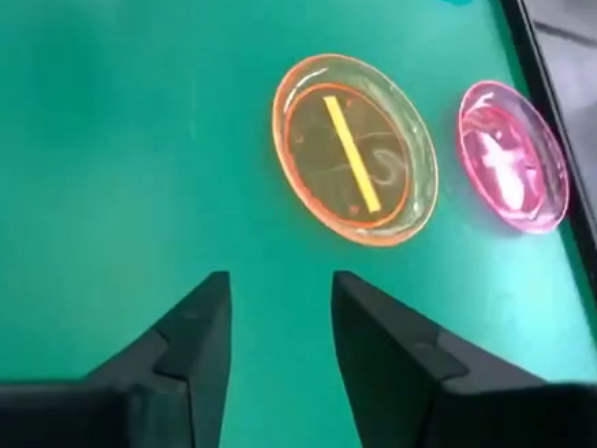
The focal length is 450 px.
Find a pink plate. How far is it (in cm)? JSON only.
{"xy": [511, 156], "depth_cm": 43.4}
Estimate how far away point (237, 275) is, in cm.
27.2
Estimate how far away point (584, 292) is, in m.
0.43
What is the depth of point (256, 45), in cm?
33.2
